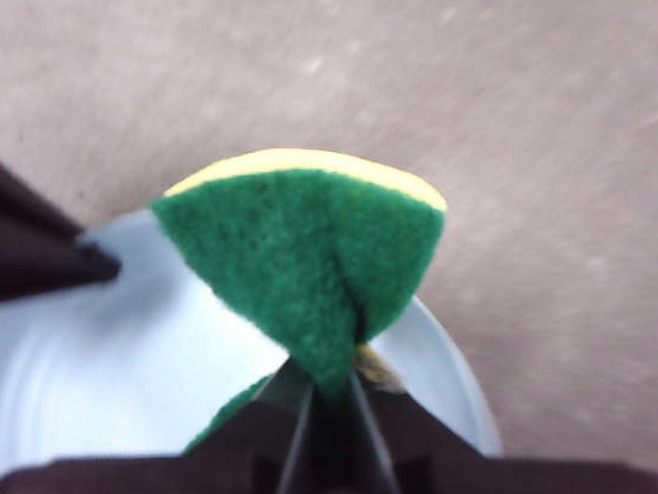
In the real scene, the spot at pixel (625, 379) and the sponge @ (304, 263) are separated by 10 inches, point to point.
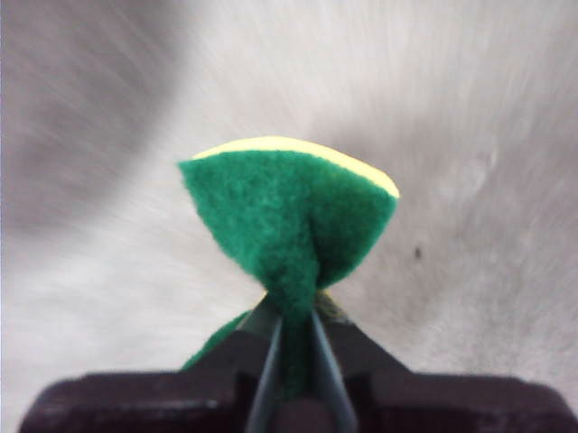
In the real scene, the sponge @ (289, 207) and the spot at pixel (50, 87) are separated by 6 inches, point to point.
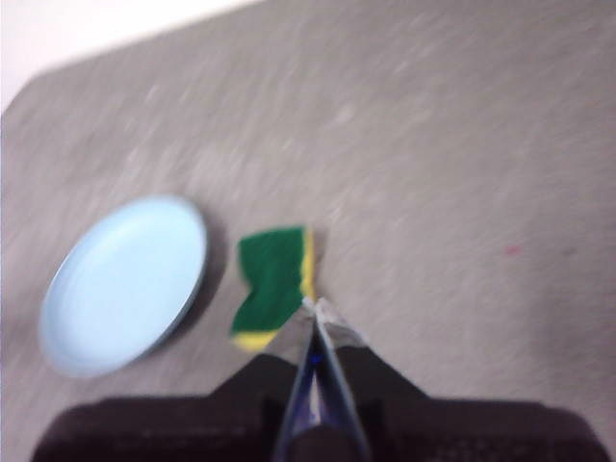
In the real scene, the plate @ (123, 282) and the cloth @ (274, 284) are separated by 8 inches, point to point.
